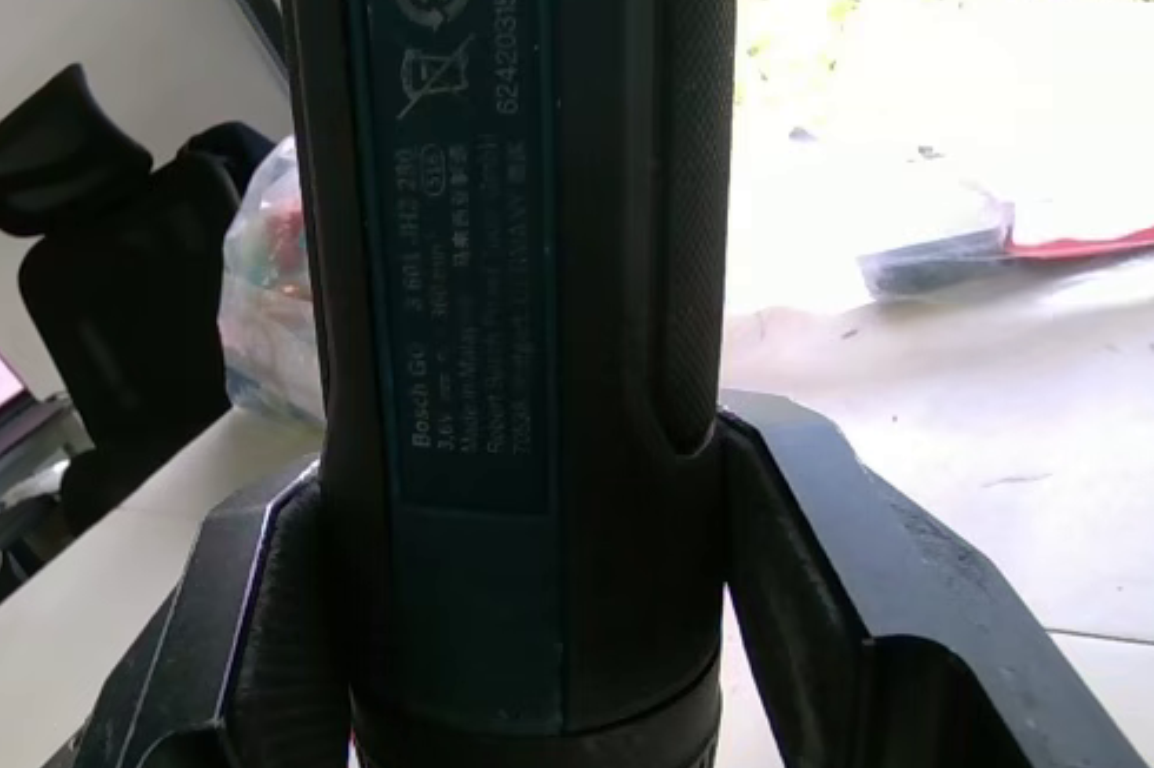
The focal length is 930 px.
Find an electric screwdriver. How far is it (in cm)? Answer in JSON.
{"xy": [509, 57], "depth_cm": 6.2}
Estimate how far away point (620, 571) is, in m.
0.073
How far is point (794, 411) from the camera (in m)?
0.080
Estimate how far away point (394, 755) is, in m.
0.085
